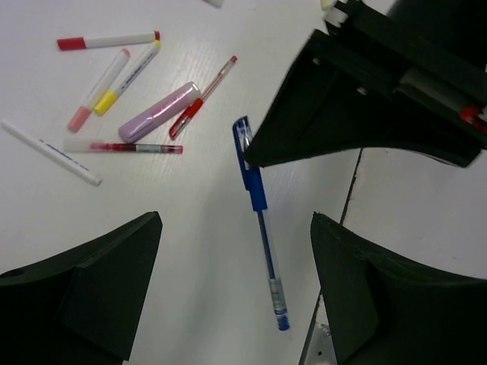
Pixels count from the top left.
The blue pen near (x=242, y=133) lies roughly 6.8cm from the fingertips.
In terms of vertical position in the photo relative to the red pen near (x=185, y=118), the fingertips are further down.
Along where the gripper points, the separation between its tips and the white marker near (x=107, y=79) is 25.7cm.
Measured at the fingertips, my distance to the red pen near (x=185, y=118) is 27.9cm.
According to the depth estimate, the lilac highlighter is 38.9cm from the camera.
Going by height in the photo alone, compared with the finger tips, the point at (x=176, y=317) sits lower.
